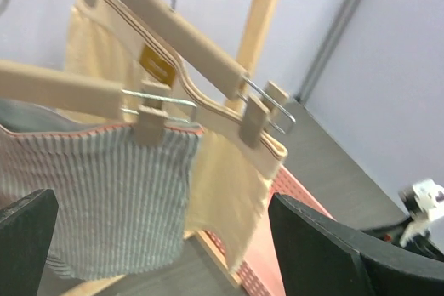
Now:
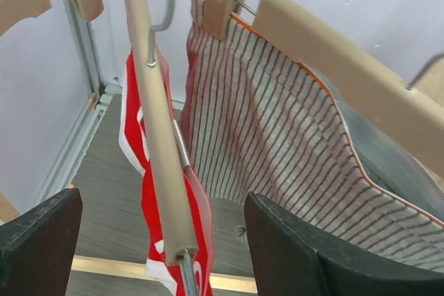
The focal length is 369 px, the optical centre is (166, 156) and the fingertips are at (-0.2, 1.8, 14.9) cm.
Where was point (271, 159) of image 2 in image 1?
out of view
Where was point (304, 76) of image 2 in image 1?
out of view
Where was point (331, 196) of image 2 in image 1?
[24, 168]
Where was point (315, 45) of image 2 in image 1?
out of view
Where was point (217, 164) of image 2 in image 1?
out of view
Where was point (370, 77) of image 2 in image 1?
out of view
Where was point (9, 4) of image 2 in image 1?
out of view
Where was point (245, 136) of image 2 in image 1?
out of view
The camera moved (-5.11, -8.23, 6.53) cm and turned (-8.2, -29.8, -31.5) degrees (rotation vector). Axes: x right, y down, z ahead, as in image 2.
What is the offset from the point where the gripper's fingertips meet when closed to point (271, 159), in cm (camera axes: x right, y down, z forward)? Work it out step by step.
In image 1: out of view, so can't triangulate
Depth ≈ 29.2 cm
Right of the camera = (x - centre x) · depth / focal length = (271 - 166) · 29.2 / 369 = 8.3 cm
Down from the camera = (y - centre y) · depth / focal length = (159 - 156) · 29.2 / 369 = 0.2 cm
Offset = (right, down, depth) - fingertips = (8.3, 0.2, 29.2) - (-0.2, 1.8, 14.9) = (8.5, -1.6, 14.3) cm
Between the fingers? no
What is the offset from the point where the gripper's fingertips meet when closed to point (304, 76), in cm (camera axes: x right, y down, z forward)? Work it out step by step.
In image 1: out of view, so can't triangulate
Depth ≈ 23.0 cm
Right of the camera = (x - centre x) · depth / focal length = (304 - 166) · 23.0 / 369 = 8.6 cm
Down from the camera = (y - centre y) · depth / focal length = (76 - 156) · 23.0 / 369 = -5.0 cm
Offset = (right, down, depth) - fingertips = (8.6, -5.0, 23.0) - (-0.2, 1.8, 14.9) = (8.8, -6.8, 8.1) cm
Between the fingers? no
